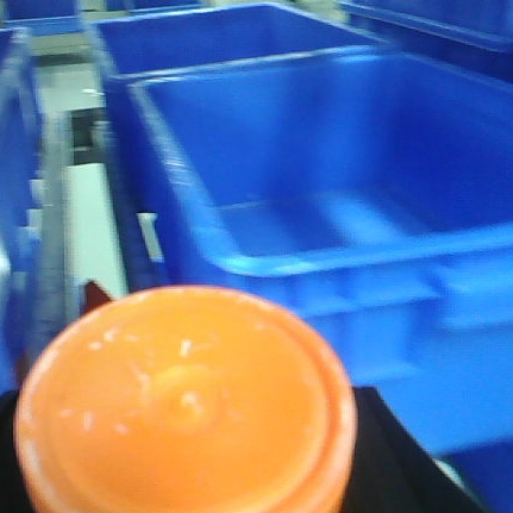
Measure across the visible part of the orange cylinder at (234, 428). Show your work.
True size ≈ 4.8 cm
Endpoints: (16, 428), (356, 428)
Apparent size = 356 - 16 = 340 px
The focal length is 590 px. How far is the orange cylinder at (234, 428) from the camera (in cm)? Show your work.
Depth = focal length * true size / apparent size = 590 * 4.8 / 340 = 8.3 cm
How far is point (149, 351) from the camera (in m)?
0.09
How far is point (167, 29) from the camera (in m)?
0.96
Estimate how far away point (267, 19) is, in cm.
98.4
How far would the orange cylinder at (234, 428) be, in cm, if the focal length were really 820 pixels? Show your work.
Depth = focal length * true size / apparent size = 820 * 4.8 / 340 = 11.6 cm
